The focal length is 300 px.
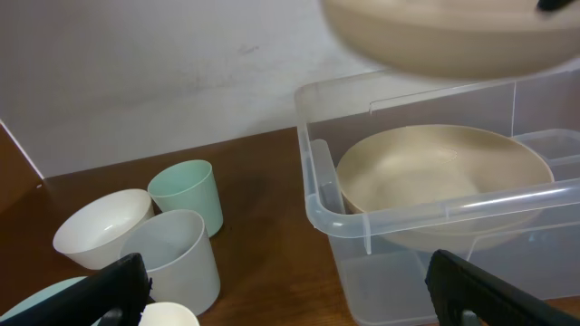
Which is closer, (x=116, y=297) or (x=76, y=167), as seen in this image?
(x=116, y=297)

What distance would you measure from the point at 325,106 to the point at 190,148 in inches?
14.11

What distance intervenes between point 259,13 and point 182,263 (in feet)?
1.479

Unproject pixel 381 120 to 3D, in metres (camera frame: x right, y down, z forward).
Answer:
(0.122, -0.058, 0.400)

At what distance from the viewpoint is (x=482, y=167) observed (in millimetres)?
328

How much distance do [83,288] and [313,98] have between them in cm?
33.8

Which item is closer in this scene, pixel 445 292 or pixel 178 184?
pixel 445 292

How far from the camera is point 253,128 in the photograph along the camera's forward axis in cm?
61.9

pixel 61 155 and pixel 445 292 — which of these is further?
pixel 61 155

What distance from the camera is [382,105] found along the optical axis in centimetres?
38.9

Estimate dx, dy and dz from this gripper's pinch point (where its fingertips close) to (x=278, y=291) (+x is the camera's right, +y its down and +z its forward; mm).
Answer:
(-11, 91, 191)

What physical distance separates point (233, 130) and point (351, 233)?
0.498 meters

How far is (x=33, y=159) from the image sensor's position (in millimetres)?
619

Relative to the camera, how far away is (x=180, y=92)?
57.4 centimetres

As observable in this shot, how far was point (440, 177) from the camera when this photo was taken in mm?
353

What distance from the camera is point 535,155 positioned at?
0.925ft

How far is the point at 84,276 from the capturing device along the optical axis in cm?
35.5

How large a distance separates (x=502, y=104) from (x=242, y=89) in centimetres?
43.0

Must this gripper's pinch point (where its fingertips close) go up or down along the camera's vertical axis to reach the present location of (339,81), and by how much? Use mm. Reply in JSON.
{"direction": "up", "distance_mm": 137}

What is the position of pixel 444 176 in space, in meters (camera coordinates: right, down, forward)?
(0.184, 0.015, 0.352)

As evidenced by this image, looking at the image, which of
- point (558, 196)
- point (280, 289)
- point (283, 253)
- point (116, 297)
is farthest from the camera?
point (283, 253)

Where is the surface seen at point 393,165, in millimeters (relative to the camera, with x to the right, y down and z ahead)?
(132, 2, 379)

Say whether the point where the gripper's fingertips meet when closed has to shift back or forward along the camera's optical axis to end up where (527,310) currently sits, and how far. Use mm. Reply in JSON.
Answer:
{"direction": "back", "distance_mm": 36}

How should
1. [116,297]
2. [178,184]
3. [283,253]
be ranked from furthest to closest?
[178,184], [283,253], [116,297]

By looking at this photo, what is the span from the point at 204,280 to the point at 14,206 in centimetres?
53.8

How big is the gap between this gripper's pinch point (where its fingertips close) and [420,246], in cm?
11.5

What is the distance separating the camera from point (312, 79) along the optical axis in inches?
22.86
